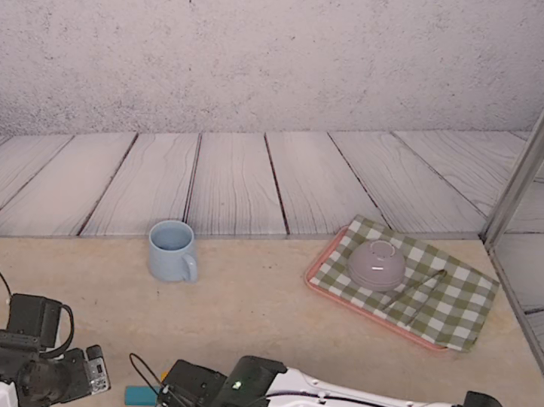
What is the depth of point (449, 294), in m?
1.13
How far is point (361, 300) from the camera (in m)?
1.11
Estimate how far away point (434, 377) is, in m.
1.01
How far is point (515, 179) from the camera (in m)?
1.14
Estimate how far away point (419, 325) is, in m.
1.07
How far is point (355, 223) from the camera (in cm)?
123.9
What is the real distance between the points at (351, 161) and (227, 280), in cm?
34.3
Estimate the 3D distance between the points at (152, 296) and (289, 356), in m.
0.30
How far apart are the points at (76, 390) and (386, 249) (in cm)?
68.1
